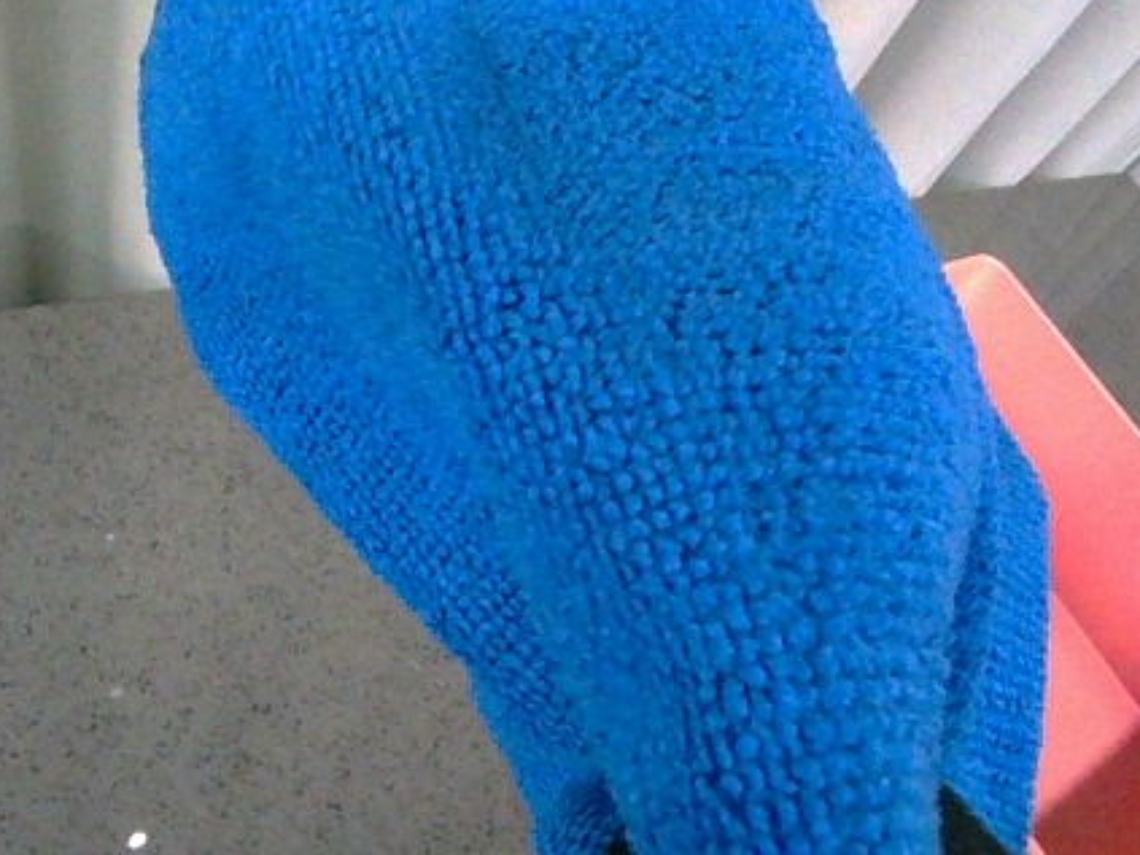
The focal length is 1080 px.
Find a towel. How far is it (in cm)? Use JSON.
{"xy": [551, 260], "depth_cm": 9.1}
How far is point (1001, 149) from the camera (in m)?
0.78
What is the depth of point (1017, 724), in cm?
11.5
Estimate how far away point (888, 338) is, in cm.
8.6
